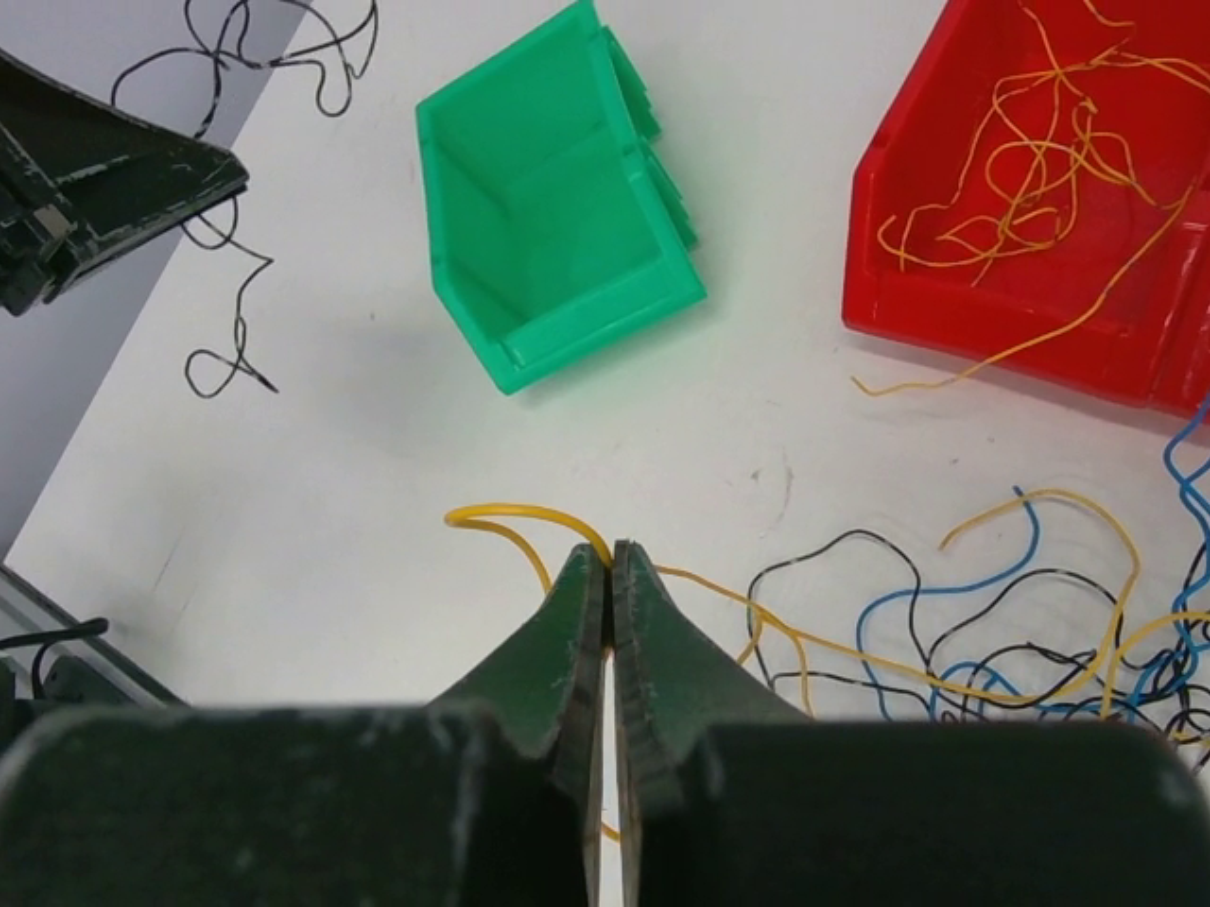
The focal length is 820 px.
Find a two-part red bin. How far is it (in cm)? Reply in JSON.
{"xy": [1192, 331], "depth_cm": 26.4}
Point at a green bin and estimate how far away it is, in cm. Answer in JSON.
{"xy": [558, 218], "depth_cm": 49.6}
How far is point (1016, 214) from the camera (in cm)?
35.7
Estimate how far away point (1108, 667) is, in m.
0.287
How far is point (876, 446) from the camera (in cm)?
35.6
